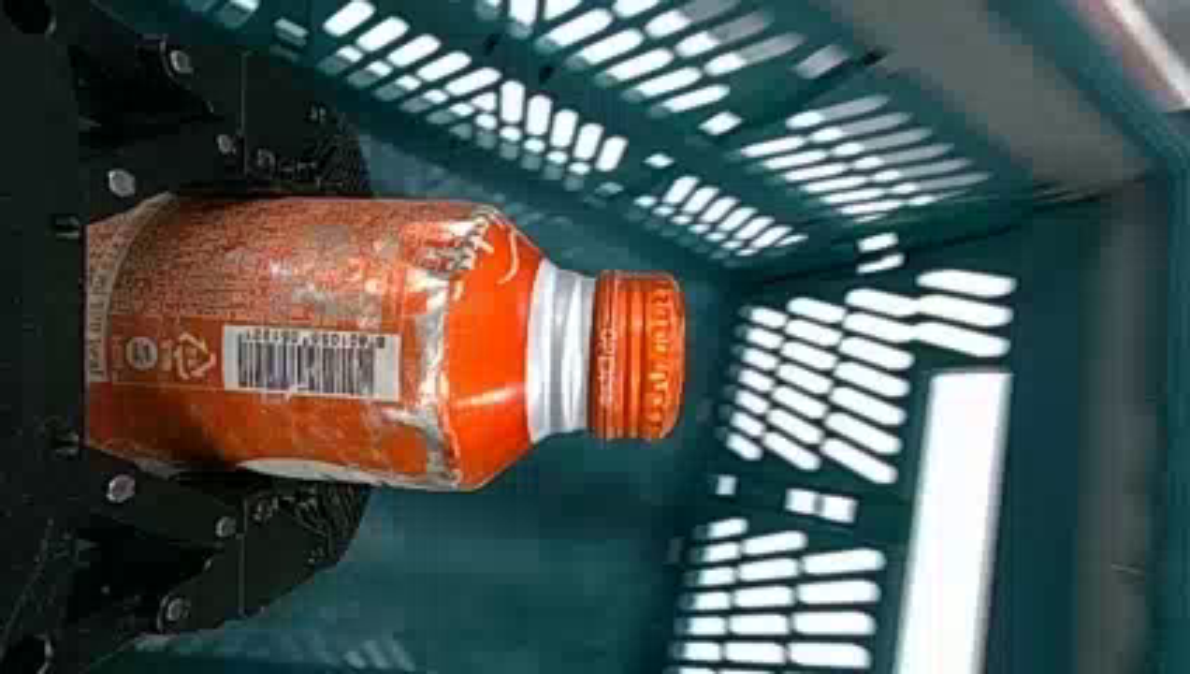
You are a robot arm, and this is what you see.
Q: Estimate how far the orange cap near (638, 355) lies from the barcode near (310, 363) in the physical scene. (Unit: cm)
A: 6.8 centimeters.
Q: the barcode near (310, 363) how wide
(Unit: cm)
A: 1.3 centimeters.
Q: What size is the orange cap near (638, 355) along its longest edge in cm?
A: 3.6 centimeters.
